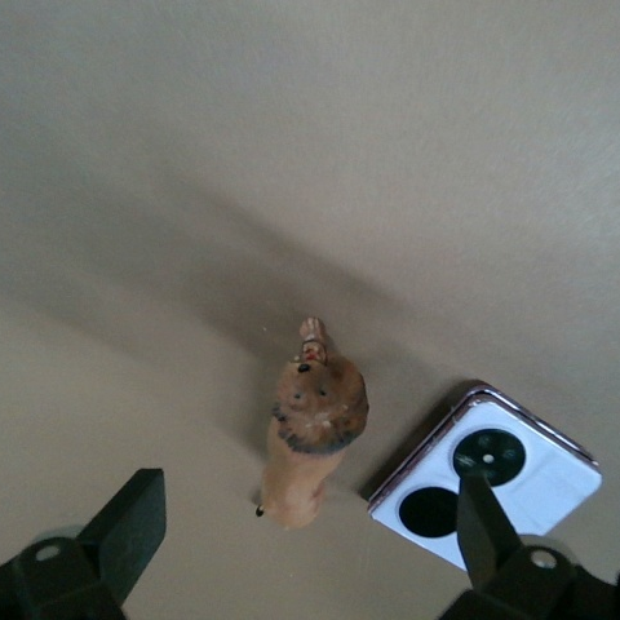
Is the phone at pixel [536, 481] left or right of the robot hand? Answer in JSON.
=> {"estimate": "right"}
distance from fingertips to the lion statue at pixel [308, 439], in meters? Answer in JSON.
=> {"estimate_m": 0.025}
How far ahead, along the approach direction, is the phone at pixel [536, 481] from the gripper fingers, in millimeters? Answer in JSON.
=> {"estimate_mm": 59}
